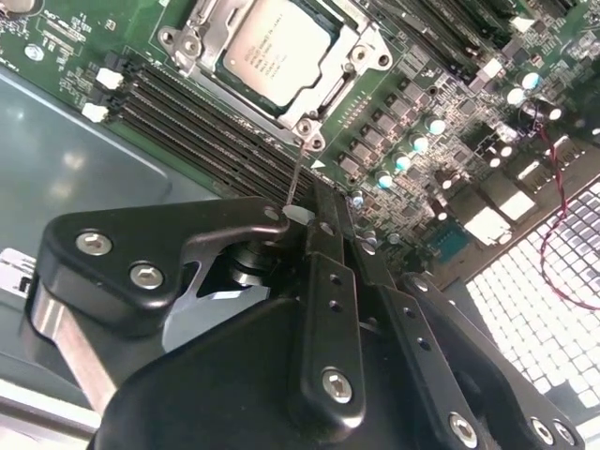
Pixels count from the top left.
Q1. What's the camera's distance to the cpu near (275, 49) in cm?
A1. Around 18.2 centimetres

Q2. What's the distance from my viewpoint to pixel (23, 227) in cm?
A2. Around 20.4 centimetres

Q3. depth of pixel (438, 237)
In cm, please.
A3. Around 24.9 centimetres

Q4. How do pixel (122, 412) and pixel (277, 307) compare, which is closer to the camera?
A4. Pixel (122, 412)

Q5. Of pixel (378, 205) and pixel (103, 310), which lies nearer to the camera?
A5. Pixel (103, 310)

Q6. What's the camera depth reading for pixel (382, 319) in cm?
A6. Around 9.2 centimetres

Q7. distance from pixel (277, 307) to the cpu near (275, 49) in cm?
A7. Around 14.3 centimetres

